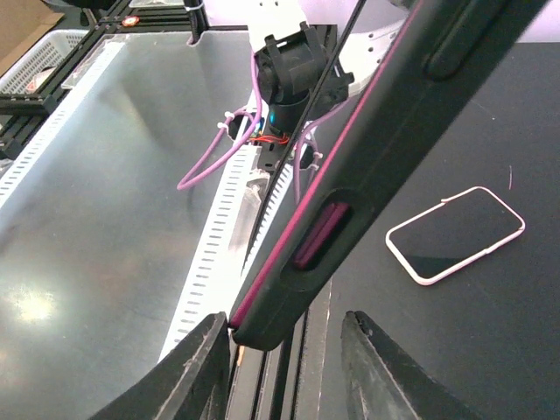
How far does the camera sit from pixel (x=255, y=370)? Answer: roughly 34.9cm
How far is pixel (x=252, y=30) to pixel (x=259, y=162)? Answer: roughly 17.3cm
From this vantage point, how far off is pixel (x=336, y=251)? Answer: roughly 7.3cm
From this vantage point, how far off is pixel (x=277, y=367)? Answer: roughly 34.8cm
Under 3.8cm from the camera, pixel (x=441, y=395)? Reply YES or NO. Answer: NO
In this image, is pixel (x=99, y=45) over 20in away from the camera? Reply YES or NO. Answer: YES
